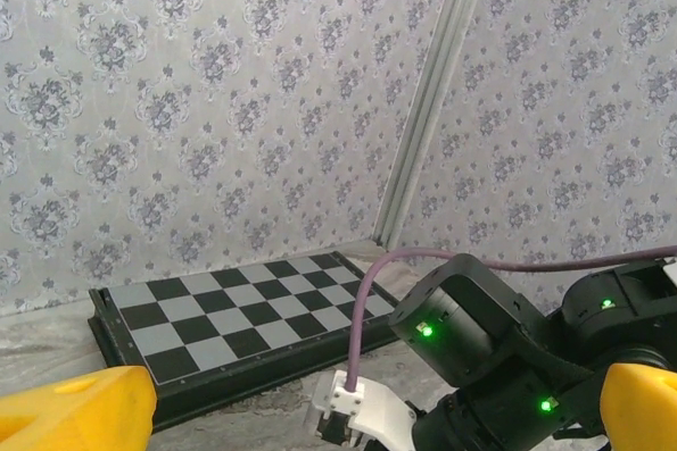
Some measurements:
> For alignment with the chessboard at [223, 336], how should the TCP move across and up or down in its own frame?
16.2 centimetres to the left / 24.5 centimetres down
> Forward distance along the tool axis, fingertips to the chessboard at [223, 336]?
about 31.0 centimetres
